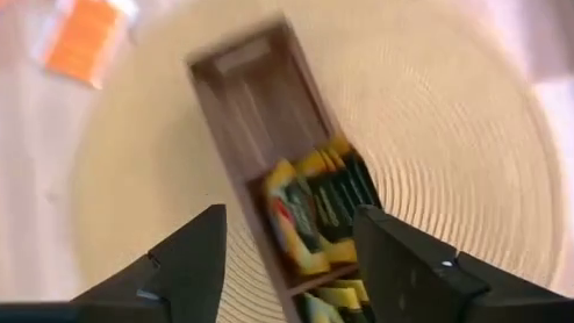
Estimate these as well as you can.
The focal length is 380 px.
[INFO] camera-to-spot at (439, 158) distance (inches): 11.1
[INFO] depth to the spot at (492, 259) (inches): 10.7
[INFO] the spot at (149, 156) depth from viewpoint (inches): 11.9
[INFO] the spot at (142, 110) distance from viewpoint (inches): 12.1
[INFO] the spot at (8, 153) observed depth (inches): 12.3
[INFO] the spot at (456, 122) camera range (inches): 11.2
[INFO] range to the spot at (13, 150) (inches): 12.3
